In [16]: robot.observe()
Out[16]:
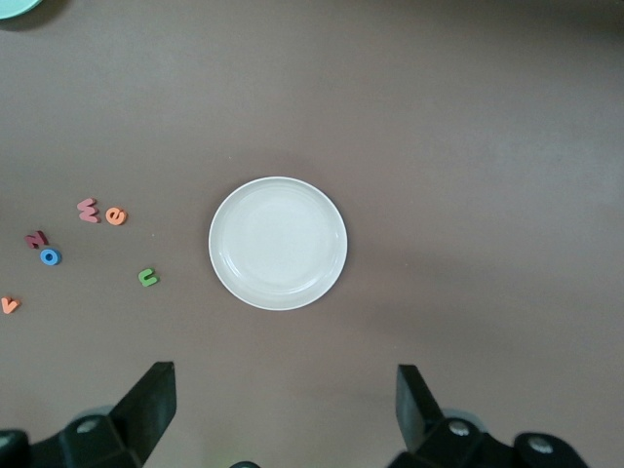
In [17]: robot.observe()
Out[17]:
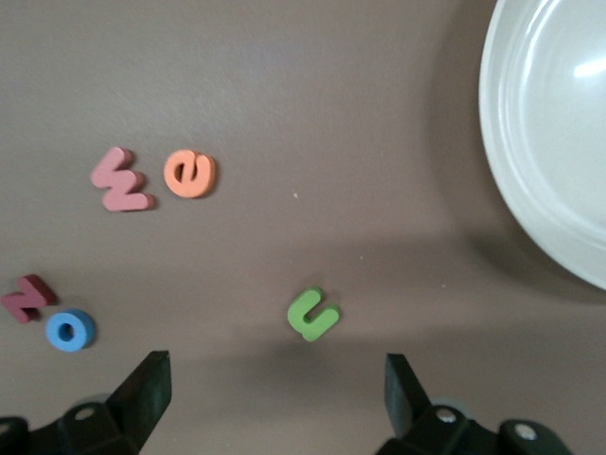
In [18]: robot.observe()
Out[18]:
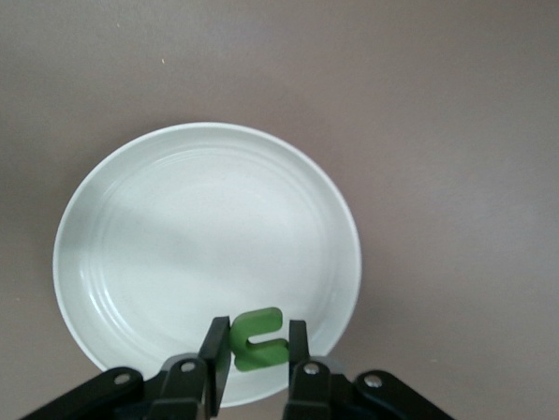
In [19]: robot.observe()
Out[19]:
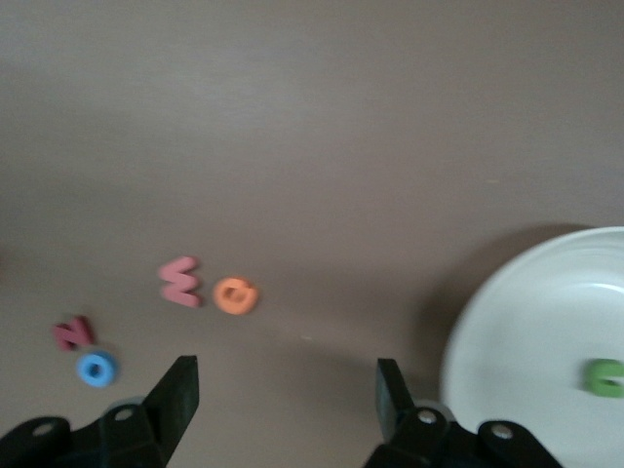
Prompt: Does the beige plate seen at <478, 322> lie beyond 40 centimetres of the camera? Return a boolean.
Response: False

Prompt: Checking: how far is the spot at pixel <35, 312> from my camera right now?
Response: It's 28.0 centimetres away.

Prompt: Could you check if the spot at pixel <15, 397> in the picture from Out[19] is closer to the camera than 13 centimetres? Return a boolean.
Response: False

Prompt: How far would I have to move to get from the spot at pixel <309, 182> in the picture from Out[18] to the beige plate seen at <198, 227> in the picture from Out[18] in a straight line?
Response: Approximately 8.2 centimetres.

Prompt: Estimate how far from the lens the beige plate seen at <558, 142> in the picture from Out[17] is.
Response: Estimated at 17.6 centimetres.

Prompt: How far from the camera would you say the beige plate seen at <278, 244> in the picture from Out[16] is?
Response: 56.2 centimetres from the camera.

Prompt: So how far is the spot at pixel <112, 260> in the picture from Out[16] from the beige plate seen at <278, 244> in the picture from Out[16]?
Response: I get 25.4 centimetres.

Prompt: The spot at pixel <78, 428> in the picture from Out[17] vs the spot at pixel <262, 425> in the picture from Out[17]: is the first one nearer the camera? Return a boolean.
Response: True

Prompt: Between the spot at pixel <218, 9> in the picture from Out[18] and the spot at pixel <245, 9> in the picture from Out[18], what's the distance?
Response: That's roughly 1.7 centimetres.

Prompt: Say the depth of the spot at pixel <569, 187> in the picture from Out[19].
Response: Looks like 24.3 centimetres.

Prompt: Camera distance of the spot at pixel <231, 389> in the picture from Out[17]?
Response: 21.9 centimetres or so.

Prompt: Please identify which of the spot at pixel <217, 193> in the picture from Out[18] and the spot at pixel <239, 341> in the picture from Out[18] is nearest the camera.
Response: The spot at pixel <239, 341> in the picture from Out[18] is nearer.

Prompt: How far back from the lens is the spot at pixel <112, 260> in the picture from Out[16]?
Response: Looks like 56.9 centimetres.

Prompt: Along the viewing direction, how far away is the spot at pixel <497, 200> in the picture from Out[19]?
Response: 24.7 centimetres, roughly.

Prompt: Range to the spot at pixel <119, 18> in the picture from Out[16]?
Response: I'd estimate 49.5 centimetres.

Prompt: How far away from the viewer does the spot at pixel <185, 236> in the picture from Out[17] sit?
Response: I'd say 20.8 centimetres.

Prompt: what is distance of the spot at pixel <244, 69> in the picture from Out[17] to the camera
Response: 19.3 centimetres.

